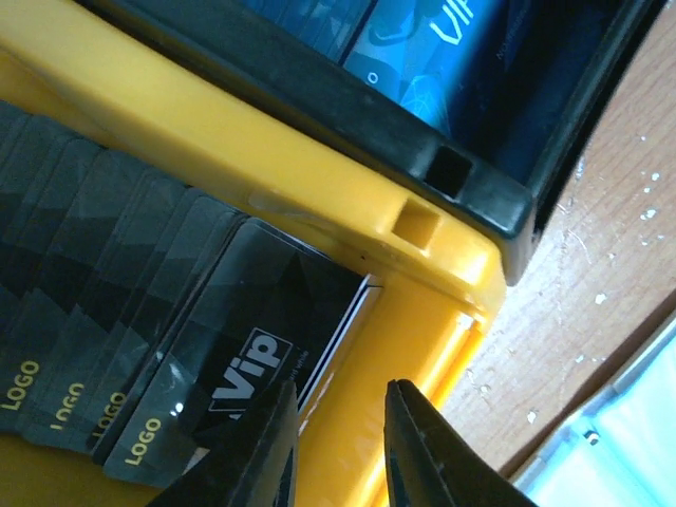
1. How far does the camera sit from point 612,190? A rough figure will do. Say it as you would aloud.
Seventeen centimetres.
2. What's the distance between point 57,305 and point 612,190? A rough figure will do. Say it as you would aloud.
Twenty centimetres.
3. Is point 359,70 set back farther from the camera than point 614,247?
No.
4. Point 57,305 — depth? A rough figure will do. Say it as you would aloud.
Eleven centimetres.
